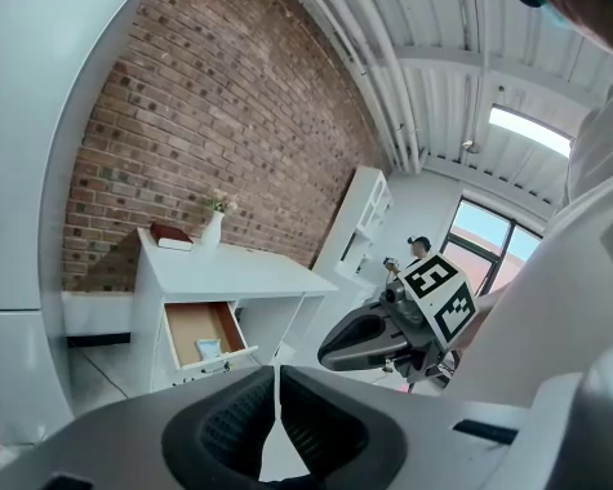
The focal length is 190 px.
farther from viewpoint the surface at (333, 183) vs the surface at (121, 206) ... The surface at (333, 183).
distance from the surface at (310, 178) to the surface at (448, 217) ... 255cm.
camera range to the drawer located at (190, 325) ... 69cm.
